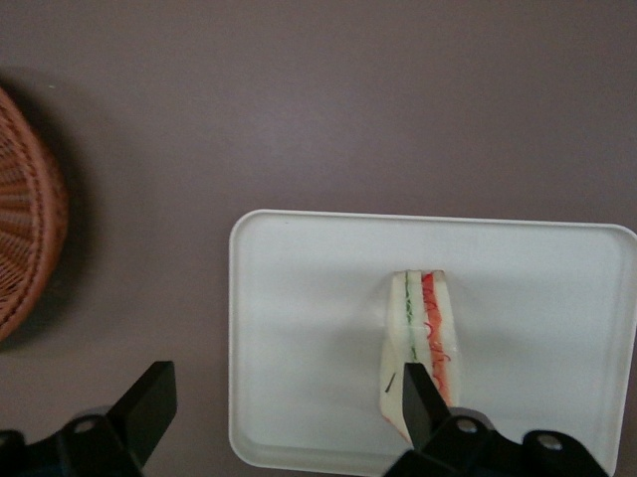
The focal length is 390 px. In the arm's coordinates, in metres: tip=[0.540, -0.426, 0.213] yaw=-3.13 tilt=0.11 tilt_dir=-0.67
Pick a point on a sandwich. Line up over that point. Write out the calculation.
Sandwich: at (420, 343)
Where the gripper would land: (325, 276)
Gap right in the picture ≈ 0.080 m
Gap up in the picture ≈ -0.045 m
Picture right, in the arm's axes = (cos(yaw), sin(yaw)) = (cos(-3.13), sin(-3.13)) = (-1.000, -0.012)
Picture up, in the arm's axes = (-sin(yaw), cos(yaw)) = (0.012, -1.000)
Move = gap right × picture right + gap up × picture up = 0.080 × (-1.000, -0.012) + (-0.045) × (0.012, -1.000) = (-0.081, 0.044) m
Target = tip + move = (0.540, -0.426) + (-0.081, 0.044) = (0.459, -0.382) m
Distance to move = √((-0.081)² + 0.044²) = 0.092 m
Lined up to begin with (within 0.02 m)? 0.092 ≥ 0.02, so no
